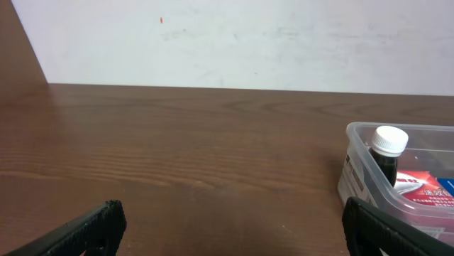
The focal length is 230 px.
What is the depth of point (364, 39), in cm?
52.7
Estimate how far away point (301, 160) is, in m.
0.38
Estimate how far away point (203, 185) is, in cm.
32.8
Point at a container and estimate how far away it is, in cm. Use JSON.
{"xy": [428, 155], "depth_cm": 29.6}
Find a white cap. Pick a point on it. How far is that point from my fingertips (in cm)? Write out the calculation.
Where the fingertips would meet: at (226, 210), depth ≈ 9.5 cm
White cap: at (390, 138), depth ≈ 22.7 cm
Forward = object depth − fingertip depth = 22.7 − 9.5 = 13.2 cm
Right of the fingertips ≈ 16.2 cm
Down from the fingertips ≈ -2.4 cm
Straight-line distance = √(forward² + right² + down²) = √(13.2² + 16.2² + (-2.4)²) = 21.0 cm
